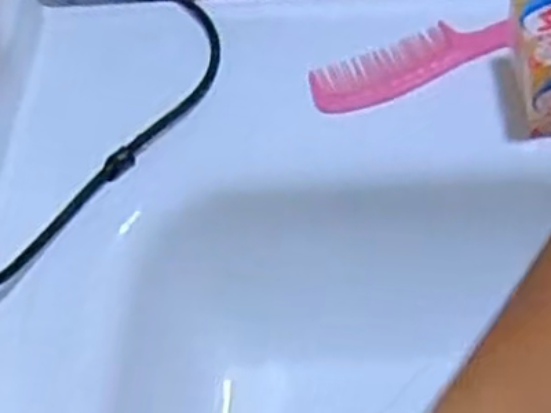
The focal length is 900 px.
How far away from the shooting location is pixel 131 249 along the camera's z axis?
601 mm

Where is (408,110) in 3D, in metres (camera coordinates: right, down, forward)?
(0.090, -0.065, 0.607)

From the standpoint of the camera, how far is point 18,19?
68.3 centimetres

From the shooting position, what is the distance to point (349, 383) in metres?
0.632

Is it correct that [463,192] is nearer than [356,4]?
Yes

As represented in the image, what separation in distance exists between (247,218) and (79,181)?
10.7cm

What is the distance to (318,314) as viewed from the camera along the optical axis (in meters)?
0.623

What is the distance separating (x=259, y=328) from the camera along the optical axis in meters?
0.624

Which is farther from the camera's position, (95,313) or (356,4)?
(356,4)

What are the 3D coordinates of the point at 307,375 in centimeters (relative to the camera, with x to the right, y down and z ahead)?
(2.4, 11.6, 63.2)

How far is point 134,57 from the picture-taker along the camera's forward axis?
26.21 inches

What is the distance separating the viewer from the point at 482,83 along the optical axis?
60.4 cm

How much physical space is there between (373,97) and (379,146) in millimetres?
38

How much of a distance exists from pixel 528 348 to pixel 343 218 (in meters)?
0.287

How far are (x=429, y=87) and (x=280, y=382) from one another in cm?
22.6

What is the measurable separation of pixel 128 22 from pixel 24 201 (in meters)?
0.163

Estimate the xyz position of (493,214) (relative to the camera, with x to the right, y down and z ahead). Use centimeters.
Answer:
(14.5, 0.5, 58.9)

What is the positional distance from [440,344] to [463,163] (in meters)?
0.131

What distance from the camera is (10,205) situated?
1.964 ft

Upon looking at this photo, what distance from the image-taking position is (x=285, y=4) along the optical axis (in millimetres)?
673
